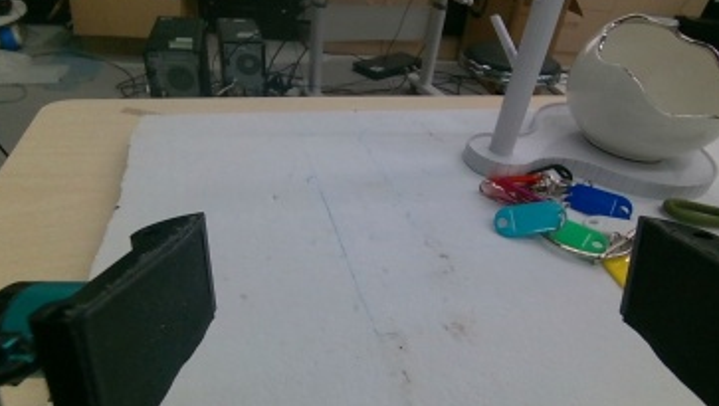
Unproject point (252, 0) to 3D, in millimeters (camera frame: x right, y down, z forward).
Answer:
(-590, -1118, 2406)

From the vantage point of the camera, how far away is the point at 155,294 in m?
0.068

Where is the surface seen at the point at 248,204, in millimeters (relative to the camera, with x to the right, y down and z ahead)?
(-74, 1, 292)

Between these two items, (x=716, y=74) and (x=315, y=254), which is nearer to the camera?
(x=315, y=254)

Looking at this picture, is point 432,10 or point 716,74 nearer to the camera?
point 716,74

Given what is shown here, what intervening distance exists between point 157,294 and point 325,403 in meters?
0.139

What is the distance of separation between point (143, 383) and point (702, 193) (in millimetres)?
448

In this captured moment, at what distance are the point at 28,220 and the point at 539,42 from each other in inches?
14.50

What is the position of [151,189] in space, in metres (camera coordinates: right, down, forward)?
(-0.140, -0.009, 0.295)

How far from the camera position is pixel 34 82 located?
1.899 meters

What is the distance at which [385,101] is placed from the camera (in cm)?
50.1

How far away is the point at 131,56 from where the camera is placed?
2.237 meters

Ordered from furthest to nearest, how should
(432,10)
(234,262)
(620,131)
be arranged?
(432,10), (620,131), (234,262)

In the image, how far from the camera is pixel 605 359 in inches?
8.50

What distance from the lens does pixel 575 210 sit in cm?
32.5

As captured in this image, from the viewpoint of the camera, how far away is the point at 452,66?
8.598ft

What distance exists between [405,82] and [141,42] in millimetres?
1352

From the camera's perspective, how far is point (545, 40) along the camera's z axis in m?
0.305

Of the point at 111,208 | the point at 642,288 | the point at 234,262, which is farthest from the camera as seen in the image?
the point at 111,208

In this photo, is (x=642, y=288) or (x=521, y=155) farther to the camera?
(x=521, y=155)

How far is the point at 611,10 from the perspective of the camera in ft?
7.853

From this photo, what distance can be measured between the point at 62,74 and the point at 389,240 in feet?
7.440

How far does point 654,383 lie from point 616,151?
0.226m
